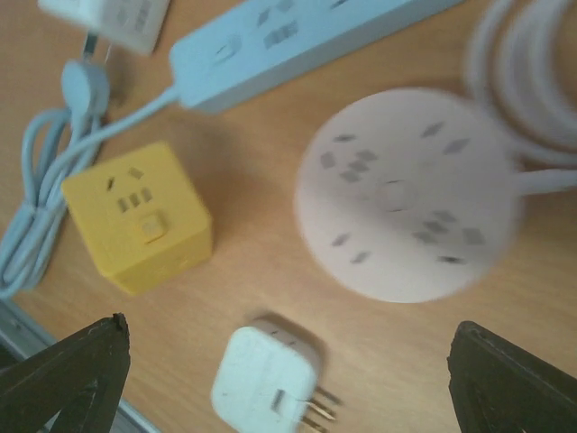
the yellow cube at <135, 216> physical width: 5.9 cm
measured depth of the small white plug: 20.5 cm
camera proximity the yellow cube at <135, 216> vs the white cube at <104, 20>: the yellow cube
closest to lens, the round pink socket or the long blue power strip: the round pink socket
